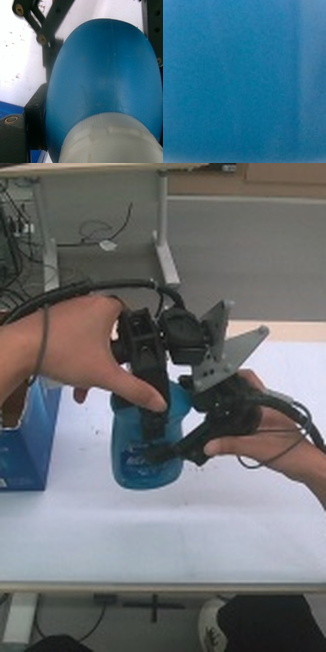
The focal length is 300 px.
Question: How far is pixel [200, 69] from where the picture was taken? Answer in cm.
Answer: 4.9

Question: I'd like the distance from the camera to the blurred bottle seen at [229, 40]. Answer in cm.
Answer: 4.8

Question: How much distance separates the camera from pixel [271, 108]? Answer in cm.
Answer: 5.5

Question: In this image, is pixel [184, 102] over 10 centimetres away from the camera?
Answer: no

